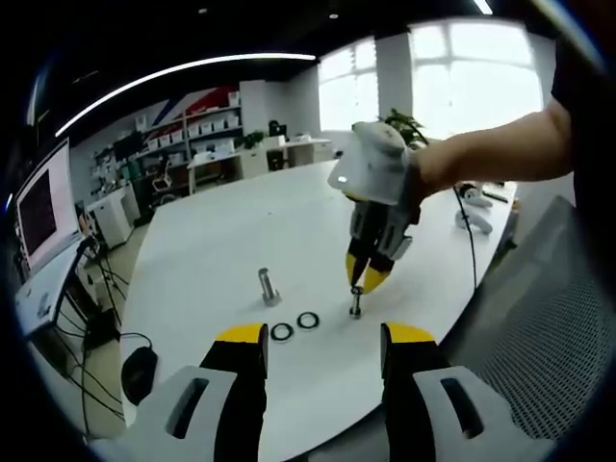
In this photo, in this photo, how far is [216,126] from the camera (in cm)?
399.8

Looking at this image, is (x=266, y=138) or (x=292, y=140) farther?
(x=292, y=140)

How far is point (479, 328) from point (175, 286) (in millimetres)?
603

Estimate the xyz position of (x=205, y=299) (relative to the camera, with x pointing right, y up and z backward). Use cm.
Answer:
(-22.4, -12.6, -33.4)

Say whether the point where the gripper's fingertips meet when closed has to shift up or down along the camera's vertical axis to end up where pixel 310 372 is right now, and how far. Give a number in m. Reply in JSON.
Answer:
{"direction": "down", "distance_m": 0.130}

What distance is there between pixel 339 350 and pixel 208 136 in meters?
5.417

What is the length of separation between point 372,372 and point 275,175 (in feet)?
3.639

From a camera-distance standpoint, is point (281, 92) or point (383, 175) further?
point (281, 92)

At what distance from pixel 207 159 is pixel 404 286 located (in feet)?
10.405

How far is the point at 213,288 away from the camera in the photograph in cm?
36.2

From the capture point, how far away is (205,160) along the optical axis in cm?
255.9

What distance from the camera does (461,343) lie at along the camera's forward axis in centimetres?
22.3

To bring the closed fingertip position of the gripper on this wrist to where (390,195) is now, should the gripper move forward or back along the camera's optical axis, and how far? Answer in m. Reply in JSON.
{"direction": "forward", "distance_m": 0.061}

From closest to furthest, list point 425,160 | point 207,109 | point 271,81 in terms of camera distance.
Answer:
point 425,160, point 207,109, point 271,81

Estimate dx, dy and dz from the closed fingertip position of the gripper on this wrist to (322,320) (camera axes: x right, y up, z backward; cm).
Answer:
(0.5, -8.4, -17.3)

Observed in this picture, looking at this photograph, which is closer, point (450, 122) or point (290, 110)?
point (450, 122)

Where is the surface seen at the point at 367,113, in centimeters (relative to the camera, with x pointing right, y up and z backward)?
(76.1, 202.2, -290.3)

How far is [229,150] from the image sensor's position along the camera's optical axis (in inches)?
112.40

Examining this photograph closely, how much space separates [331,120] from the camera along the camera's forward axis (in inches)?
145.01

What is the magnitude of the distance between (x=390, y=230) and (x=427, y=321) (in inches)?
6.96

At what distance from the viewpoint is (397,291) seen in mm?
339

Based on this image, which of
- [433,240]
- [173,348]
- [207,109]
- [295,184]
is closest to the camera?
[173,348]

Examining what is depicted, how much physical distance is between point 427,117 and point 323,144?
1.828 m

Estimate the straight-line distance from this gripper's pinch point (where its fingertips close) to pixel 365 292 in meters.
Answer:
0.148

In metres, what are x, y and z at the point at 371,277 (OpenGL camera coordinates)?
(0.061, -0.053, -0.244)

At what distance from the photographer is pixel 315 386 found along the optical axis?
205mm

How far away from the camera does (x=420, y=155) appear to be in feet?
0.669
